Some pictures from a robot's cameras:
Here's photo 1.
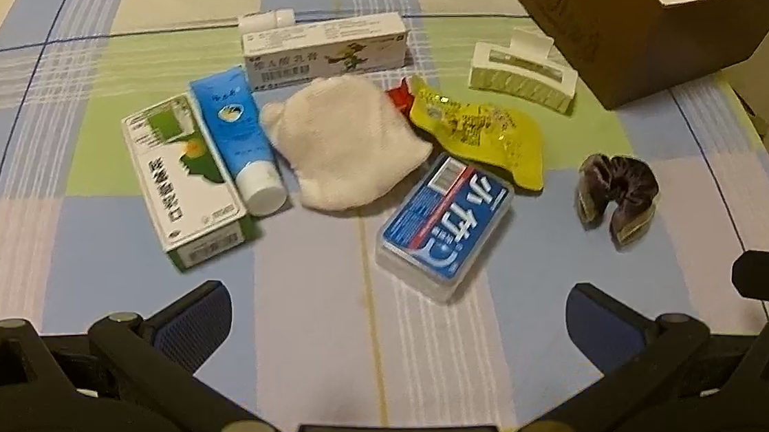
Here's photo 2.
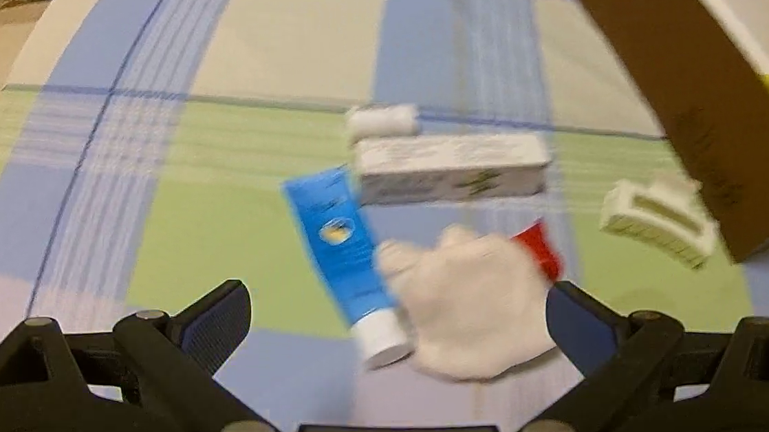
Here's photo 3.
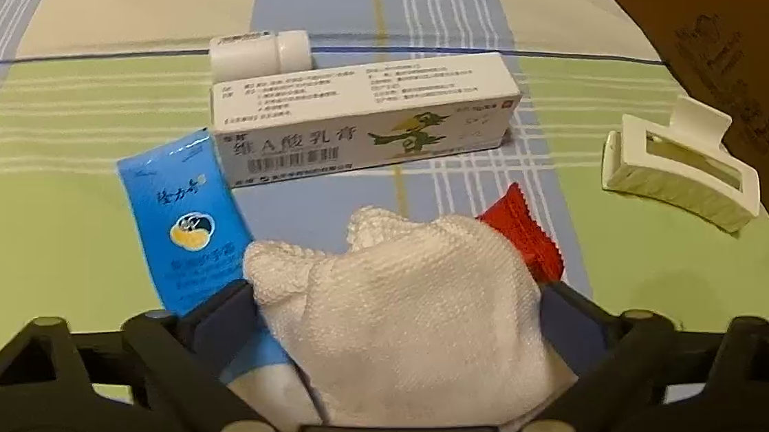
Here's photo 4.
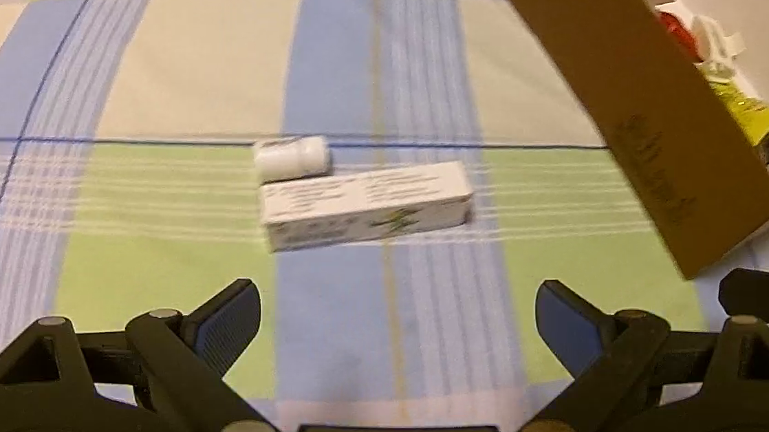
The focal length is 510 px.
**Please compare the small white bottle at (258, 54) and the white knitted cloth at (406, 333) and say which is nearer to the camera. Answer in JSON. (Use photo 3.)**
{"result": "white knitted cloth"}

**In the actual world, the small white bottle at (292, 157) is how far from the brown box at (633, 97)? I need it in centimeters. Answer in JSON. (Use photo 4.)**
{"result_cm": 24.0}

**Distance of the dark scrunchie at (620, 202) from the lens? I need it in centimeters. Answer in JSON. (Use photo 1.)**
{"result_cm": 33.5}

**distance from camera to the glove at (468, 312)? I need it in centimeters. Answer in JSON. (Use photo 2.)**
{"result_cm": 24.9}

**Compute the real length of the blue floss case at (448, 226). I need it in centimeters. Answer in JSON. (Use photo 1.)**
{"result_cm": 8.3}

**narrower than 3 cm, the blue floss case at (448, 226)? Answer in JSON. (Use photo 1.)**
{"result": false}

